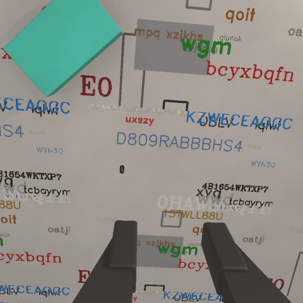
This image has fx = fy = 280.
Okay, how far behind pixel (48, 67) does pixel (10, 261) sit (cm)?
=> 8.5 centimeters
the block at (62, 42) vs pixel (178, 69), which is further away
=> Pixel (178, 69)
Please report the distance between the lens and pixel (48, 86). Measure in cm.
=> 23.2 centimeters
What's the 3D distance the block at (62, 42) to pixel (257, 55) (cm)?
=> 17.6 centimeters
